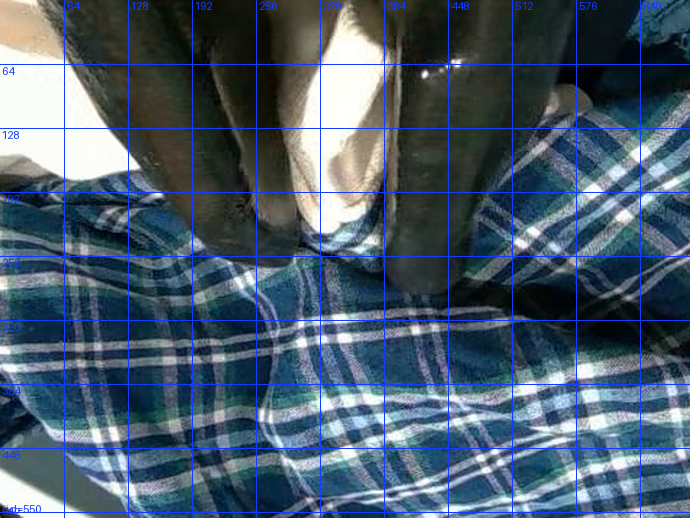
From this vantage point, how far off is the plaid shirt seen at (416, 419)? About 11.0 centimetres
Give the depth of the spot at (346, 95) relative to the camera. About 7.2 centimetres
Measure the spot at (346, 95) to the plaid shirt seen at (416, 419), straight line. About 6.5 centimetres
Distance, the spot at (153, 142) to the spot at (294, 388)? About 5.9 centimetres
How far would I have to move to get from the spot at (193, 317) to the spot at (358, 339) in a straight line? About 3.8 centimetres
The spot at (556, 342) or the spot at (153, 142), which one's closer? The spot at (153, 142)
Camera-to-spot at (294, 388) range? About 11.0 centimetres
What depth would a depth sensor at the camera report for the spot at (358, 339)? About 10.4 centimetres
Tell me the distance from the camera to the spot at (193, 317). About 12.2 centimetres
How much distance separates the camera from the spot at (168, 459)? About 11.2 centimetres
